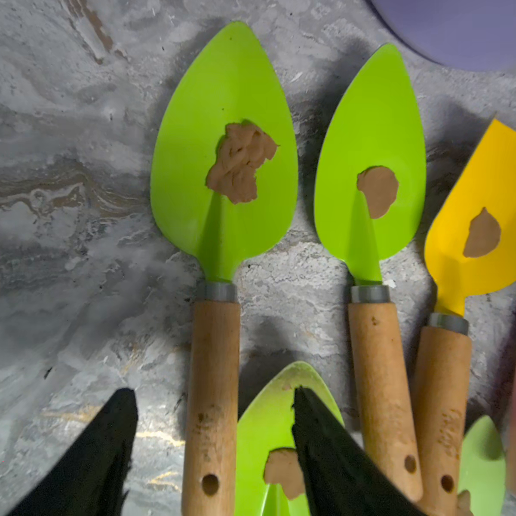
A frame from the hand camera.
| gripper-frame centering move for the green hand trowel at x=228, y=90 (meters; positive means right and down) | (0.005, -0.087) |
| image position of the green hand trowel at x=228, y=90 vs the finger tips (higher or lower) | higher |
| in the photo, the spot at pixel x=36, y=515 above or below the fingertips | below |
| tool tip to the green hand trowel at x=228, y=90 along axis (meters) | 0.092 |
